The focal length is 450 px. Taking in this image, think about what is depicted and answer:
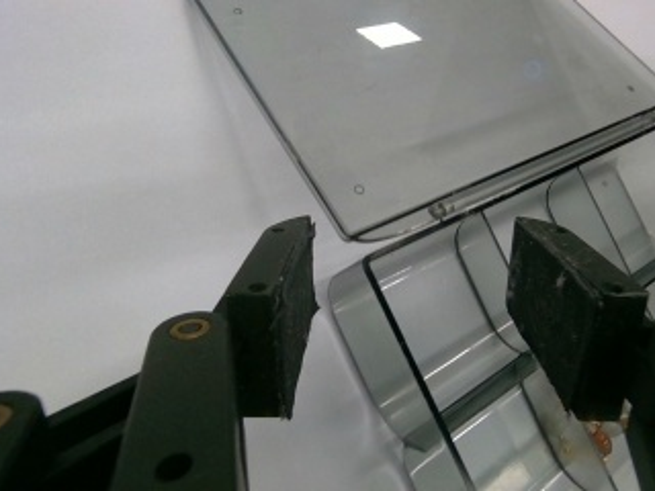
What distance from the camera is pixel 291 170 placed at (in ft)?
0.559

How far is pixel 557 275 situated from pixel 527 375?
112 mm

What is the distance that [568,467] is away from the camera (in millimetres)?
174

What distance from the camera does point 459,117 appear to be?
0.663ft

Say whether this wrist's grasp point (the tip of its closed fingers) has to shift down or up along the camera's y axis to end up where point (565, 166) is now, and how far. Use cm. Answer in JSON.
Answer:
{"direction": "up", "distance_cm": 3.1}

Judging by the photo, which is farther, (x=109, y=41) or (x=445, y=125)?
(x=445, y=125)

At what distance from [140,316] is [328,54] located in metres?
0.127

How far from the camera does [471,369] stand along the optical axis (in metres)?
0.172

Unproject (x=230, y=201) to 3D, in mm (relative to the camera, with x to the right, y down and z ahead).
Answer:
(-34, -16, 161)

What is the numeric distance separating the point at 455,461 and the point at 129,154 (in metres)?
0.139

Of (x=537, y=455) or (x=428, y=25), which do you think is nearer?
(x=537, y=455)

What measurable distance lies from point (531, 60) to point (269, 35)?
0.139m

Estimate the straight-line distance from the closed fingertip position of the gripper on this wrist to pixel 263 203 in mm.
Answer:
72

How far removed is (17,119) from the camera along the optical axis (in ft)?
0.487

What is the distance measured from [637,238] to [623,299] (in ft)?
0.631

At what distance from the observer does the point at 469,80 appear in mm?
210

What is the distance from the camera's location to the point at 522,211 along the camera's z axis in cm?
19.9

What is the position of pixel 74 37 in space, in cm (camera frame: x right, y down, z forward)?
(-8.6, -7.1, 16.0)

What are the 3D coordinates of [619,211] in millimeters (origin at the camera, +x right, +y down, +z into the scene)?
(153, -18, 218)

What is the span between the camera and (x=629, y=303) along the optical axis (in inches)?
2.57

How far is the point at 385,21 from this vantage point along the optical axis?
203 mm

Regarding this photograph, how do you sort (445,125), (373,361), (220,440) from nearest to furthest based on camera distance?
(220,440) → (373,361) → (445,125)

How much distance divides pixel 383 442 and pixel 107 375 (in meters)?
0.093

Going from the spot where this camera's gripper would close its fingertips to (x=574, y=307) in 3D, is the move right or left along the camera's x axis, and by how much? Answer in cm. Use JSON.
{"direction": "right", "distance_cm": 2.2}

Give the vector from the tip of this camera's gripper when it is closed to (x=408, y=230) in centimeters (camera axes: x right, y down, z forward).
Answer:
(0.4, -0.6, 1.8)

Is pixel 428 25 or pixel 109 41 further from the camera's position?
pixel 428 25

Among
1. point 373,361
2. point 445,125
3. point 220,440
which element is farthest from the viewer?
point 445,125
